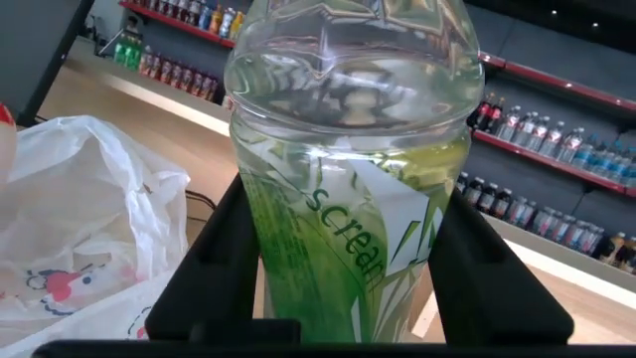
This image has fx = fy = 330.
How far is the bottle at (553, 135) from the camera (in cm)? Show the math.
Real size ~ 21.8 cm
Opposite edges: (544, 155), (560, 121)
Size in pixels = sqrt((560 - 544)**2 + (155 - 121)**2) = 38 px
Distance from the camera = focal length * real size / size in pixels = 330 * 21.8 / 38 = 189.3 cm
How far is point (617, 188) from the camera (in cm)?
178.3
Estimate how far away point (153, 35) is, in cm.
237.6
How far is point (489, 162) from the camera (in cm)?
212.2
